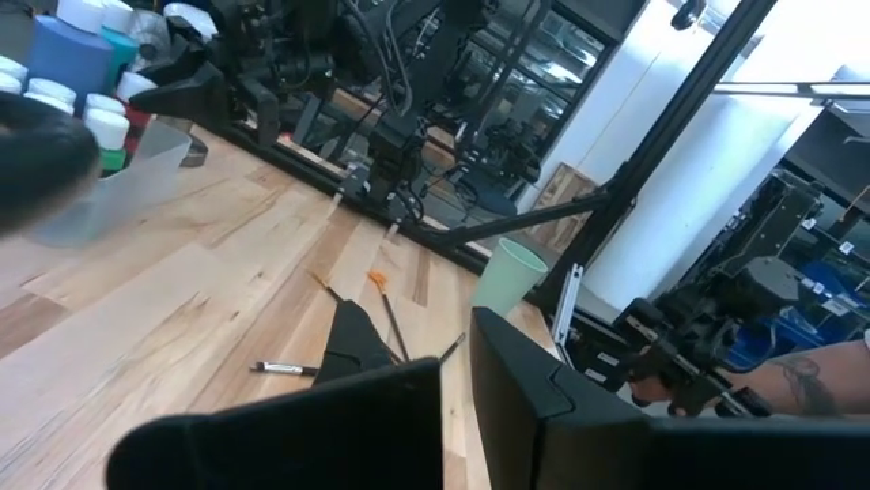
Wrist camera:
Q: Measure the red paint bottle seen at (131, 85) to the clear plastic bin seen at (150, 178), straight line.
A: 8.3 cm
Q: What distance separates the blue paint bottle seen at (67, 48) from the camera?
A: 33.9 cm
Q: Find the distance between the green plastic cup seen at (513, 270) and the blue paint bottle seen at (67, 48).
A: 51.7 cm
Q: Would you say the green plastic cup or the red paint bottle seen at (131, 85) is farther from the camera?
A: The green plastic cup
